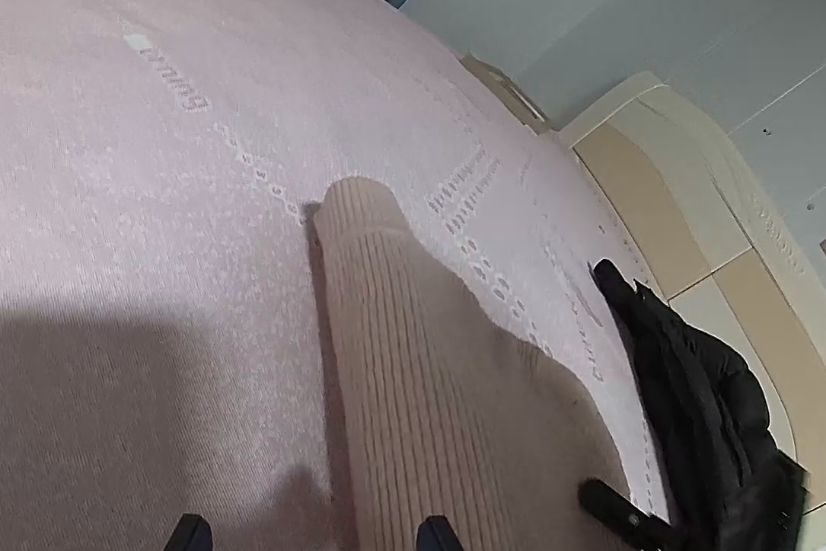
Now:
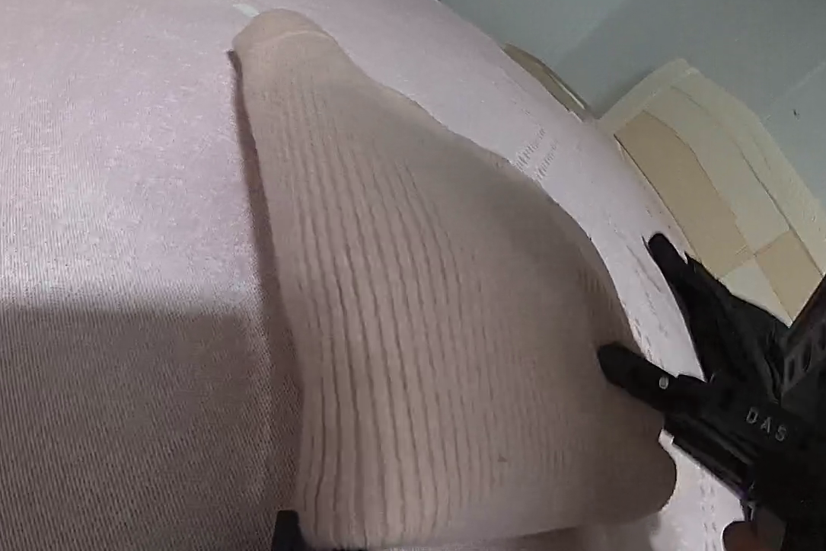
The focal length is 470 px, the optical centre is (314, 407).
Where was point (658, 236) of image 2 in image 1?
[605, 262]
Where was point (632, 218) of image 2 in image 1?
[577, 241]
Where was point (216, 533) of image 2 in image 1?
out of view
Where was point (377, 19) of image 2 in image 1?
[307, 35]
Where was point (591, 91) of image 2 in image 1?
[553, 102]
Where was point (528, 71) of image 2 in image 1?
[484, 82]
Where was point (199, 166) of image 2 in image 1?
[16, 274]
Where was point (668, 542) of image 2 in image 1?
out of view
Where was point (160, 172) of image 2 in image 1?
out of view
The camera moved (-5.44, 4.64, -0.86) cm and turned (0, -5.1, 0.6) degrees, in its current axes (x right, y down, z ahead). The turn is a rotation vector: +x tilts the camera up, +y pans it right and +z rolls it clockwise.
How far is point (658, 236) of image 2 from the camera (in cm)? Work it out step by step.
Match in image 1: (605, 262)
Lens distortion: too large to triangulate
Estimated depth ≈ 59.1 cm
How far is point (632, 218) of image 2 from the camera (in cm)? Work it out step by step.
Match in image 1: (577, 241)
Lens distortion: too large to triangulate
Estimated depth ≈ 66.0 cm
